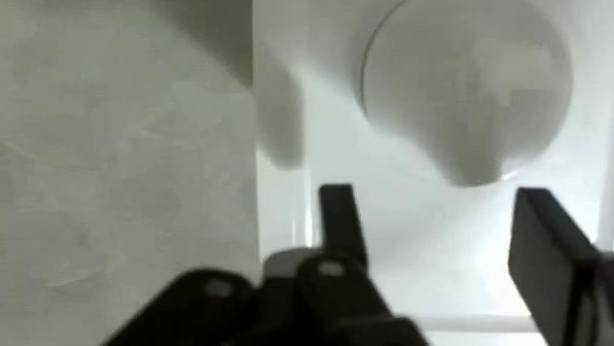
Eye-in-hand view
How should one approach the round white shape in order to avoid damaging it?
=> It should be approached slowly and touched only lightly, without striking the white area around it.
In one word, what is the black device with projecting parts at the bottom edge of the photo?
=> Gripper
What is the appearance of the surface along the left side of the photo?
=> Pale, mottled and greyish
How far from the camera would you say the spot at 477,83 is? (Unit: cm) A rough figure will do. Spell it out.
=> Eighteen centimetres
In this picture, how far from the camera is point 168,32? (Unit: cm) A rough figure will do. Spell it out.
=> Thirty-six centimetres
